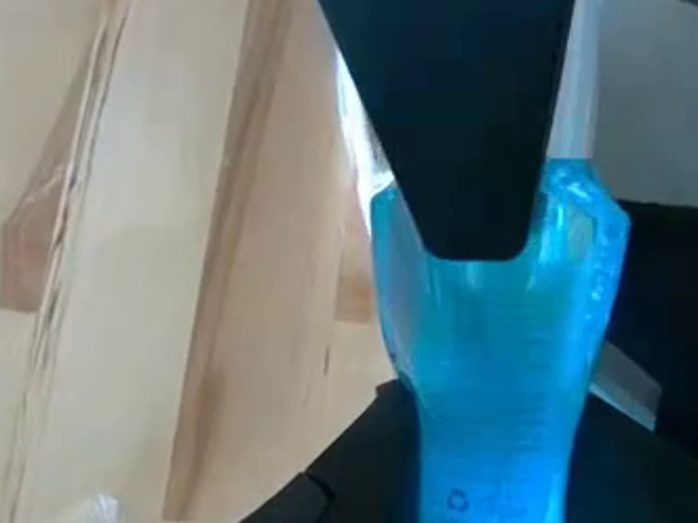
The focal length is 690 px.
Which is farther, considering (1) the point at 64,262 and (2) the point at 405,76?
(1) the point at 64,262

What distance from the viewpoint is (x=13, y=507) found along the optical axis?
19.8 cm

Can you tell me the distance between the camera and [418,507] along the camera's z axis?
3.51 inches

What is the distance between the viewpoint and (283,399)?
0.726ft

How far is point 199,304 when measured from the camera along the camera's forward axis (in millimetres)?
220

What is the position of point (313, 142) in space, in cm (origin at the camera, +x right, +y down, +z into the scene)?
(-1.1, -4.0, 23.8)

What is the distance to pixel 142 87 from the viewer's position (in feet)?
0.744

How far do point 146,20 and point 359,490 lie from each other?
201 mm

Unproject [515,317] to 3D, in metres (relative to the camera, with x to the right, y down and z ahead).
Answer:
(0.021, 0.007, 0.083)

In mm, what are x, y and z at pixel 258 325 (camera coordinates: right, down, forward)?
(-29, 21, 223)

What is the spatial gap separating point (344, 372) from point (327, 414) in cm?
1.5

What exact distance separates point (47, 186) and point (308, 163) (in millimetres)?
80

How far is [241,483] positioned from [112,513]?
0.038 m

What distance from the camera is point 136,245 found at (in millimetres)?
218

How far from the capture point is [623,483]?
6.9 centimetres

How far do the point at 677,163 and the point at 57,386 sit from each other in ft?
4.529

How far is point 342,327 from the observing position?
230 mm

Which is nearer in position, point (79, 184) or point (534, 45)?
point (534, 45)

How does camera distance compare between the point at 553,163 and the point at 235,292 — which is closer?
the point at 553,163

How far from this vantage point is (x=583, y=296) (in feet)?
0.272

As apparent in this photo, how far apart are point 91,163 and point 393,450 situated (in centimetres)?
17.1
